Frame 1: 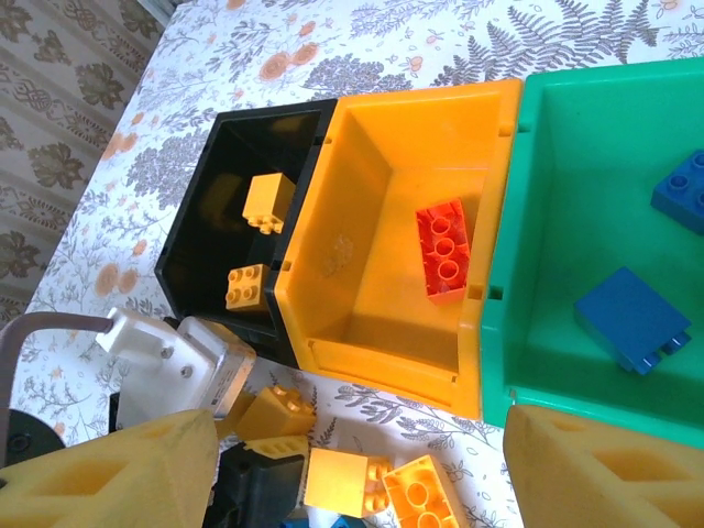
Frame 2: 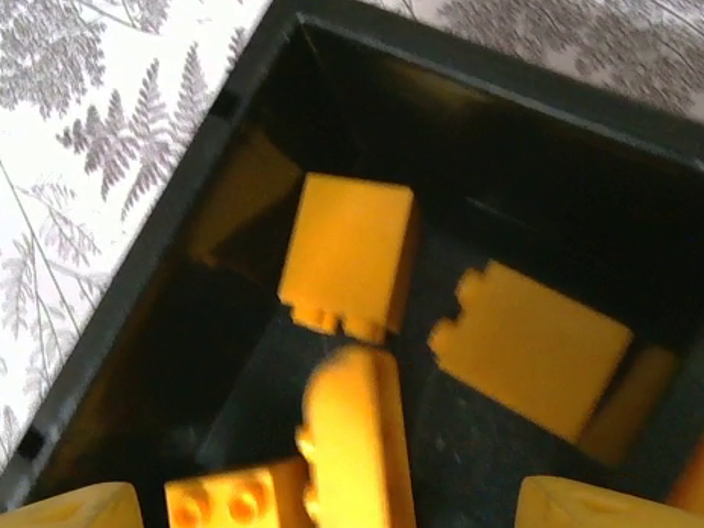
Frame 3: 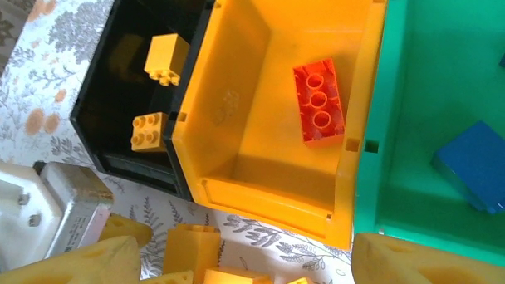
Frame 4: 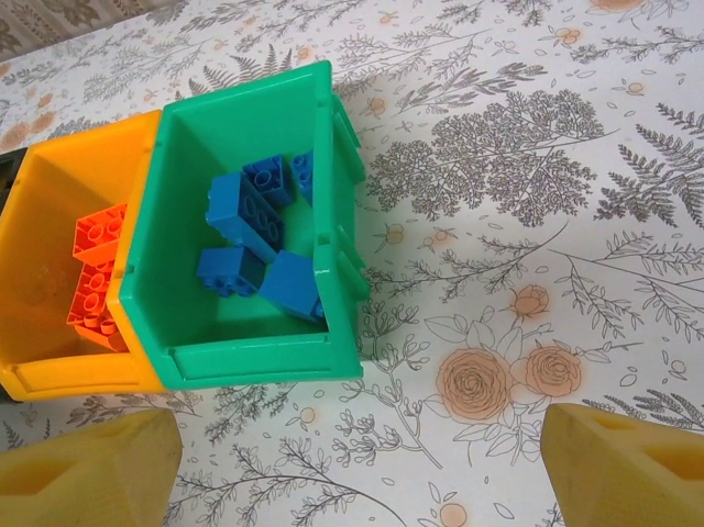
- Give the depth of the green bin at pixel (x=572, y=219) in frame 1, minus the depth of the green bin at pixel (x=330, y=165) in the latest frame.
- 3.9 cm
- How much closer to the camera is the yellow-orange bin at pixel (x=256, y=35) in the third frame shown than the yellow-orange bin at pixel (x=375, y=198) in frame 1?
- 4.5 cm
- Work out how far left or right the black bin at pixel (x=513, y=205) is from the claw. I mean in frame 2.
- right 5.6 cm
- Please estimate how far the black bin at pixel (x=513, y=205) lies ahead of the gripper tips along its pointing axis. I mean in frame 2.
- 9.7 cm
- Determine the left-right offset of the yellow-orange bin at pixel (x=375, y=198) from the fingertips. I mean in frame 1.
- right 1.6 cm
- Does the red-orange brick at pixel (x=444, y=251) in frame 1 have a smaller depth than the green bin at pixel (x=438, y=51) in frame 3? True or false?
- false
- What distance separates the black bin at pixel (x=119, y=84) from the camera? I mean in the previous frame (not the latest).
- 31.1 cm
